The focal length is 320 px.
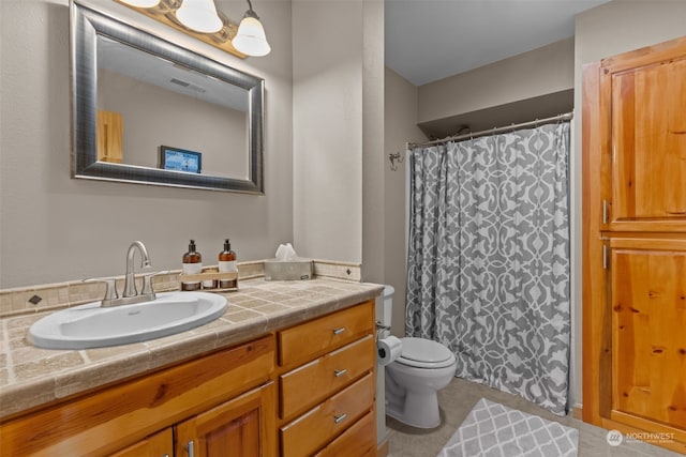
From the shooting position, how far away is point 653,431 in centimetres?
176

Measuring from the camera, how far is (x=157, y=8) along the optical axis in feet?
4.38

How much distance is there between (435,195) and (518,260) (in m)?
0.81

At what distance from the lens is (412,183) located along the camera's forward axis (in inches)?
112

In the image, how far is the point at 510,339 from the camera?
2330 millimetres

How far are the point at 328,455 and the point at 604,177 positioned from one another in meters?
2.08

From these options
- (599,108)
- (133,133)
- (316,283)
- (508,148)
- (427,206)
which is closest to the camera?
(133,133)

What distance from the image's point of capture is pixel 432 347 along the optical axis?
206cm

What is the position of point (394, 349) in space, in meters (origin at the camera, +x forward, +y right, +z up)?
(1.66, 0.27, -0.63)

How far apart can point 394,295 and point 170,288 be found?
1.89 meters

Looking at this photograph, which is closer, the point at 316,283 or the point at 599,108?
the point at 316,283

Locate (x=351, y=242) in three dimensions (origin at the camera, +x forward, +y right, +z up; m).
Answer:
(1.64, 0.04, -0.07)

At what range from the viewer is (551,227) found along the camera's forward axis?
213cm

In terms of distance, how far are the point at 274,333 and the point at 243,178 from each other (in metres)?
0.91

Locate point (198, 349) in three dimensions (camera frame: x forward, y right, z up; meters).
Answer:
(0.80, -0.36, -0.30)

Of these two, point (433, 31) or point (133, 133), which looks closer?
point (133, 133)

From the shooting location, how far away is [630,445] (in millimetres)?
1743

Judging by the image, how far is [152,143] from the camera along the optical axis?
1324 mm

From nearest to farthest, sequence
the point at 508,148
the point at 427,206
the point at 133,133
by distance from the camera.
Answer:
the point at 133,133, the point at 508,148, the point at 427,206

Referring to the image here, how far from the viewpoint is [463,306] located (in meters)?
2.54

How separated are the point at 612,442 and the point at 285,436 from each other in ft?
6.23

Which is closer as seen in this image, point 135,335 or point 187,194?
point 135,335

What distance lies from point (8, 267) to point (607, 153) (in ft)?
9.17
